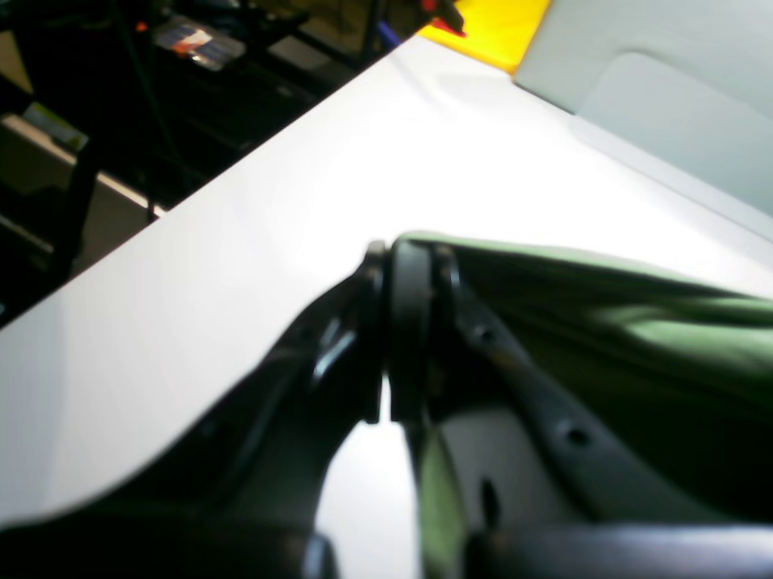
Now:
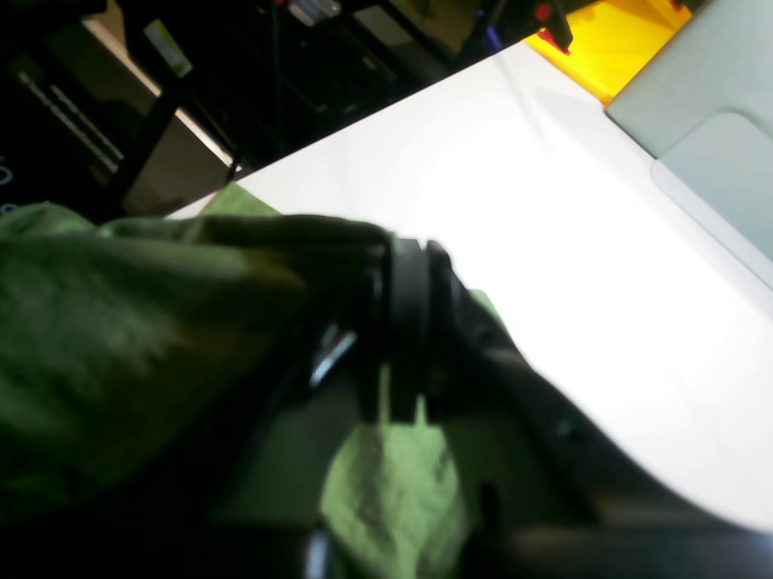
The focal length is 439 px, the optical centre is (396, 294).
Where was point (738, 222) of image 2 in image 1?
[668, 155]
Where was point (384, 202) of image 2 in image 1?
[287, 223]
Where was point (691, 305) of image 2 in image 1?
[630, 247]
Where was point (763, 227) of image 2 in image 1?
[693, 154]
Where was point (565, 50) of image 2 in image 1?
[460, 33]
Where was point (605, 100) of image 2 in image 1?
[510, 70]
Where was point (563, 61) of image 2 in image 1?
[461, 44]
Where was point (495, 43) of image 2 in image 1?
[395, 43]
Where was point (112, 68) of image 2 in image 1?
[36, 158]
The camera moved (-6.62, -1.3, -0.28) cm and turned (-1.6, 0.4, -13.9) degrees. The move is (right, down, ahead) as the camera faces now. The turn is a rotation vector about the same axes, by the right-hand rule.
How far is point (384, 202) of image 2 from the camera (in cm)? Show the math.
Match in image 1: (287, 223)
Lens distortion: small
Without the rotation = (287, 223) rotated by (1.6, -0.4, 13.9) degrees = (305, 186)
Shift in x = 305 − 384 = -79 px
Pixels from centre = 305 − 396 = -91 px
Depth = (focal length × move right − pixels from centre × move ahead) / shift = (439 × (-6.62) − (-91) × (-0.28)) / (-79) = (-2906.18 − 25.48) / (-79) = -2931.66 / (-79) = 37.1 cm
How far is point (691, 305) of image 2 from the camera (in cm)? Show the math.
Match in image 1: (630, 247)
Lens distortion: small
Without the rotation = (630, 247) rotated by (1.6, -0.4, 13.9) degrees = (632, 292)
Shift in x = 632 − 691 = -59 px
Pixels from centre = 632 − 396 = 236 px
Depth = (focal length × move right − pixels from centre × move ahead) / shift = (439 × (-6.62) − 236 × (-0.28)) / (-59) = (-2906.18 − (-66.08)) / (-59) = -2840.1 / (-59) = 48.1 cm
